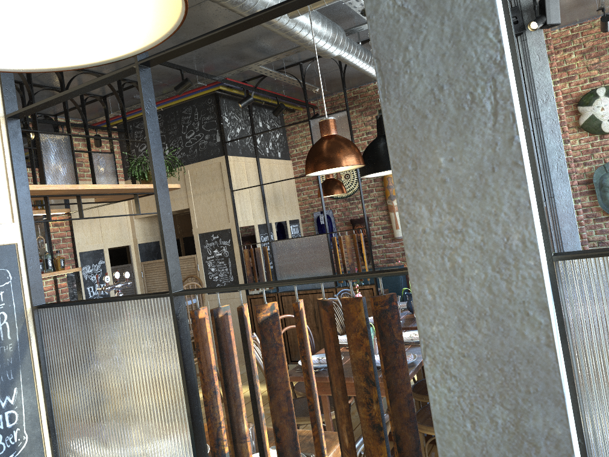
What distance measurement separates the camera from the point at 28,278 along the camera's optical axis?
1.73m

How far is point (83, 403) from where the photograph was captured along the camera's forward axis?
65.9 inches

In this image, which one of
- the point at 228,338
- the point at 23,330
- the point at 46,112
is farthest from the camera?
the point at 46,112

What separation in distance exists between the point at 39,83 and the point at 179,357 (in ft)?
14.7

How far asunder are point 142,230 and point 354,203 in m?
2.97

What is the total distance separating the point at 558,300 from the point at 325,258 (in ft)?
15.8

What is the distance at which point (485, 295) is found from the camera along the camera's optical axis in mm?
986

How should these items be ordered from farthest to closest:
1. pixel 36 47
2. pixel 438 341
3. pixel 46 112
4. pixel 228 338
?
pixel 46 112 → pixel 228 338 → pixel 438 341 → pixel 36 47

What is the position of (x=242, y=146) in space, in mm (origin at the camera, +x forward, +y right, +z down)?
(6723, -800, -1056)

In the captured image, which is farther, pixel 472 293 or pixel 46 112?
pixel 46 112

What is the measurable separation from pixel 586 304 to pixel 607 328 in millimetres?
53

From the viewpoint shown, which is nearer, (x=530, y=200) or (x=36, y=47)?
(x=36, y=47)

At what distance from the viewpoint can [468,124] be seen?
98cm

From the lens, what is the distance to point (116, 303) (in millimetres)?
1579

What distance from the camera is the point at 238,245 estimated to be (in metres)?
6.30

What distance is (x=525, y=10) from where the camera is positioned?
5067 millimetres

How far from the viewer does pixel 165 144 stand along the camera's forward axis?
6.70 metres

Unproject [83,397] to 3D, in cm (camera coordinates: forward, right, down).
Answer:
(167, -71, 55)

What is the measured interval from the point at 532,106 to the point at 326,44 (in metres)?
2.19

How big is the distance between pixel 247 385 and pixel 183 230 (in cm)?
314

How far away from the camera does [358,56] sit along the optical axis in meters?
4.79

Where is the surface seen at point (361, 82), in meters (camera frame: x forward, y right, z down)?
(7.21, 0.76, -1.96)

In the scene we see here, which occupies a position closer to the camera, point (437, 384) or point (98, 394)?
point (437, 384)
